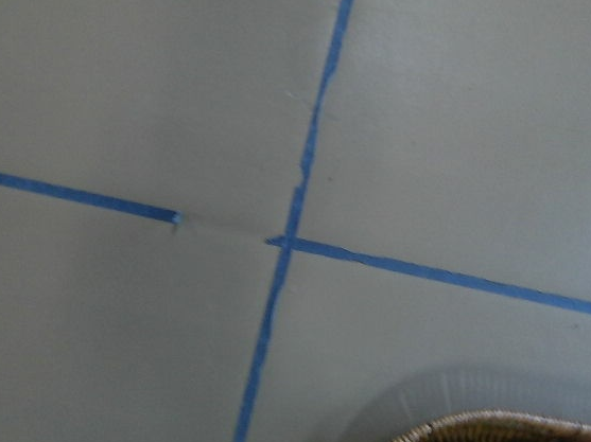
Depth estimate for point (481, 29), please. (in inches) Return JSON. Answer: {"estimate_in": 16.0}
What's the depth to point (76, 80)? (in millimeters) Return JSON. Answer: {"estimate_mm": 398}
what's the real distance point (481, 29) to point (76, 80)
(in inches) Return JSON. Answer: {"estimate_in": 13.1}
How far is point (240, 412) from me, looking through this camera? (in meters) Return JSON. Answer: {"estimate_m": 0.385}
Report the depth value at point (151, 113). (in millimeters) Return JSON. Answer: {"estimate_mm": 397}
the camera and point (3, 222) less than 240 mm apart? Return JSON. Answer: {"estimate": false}
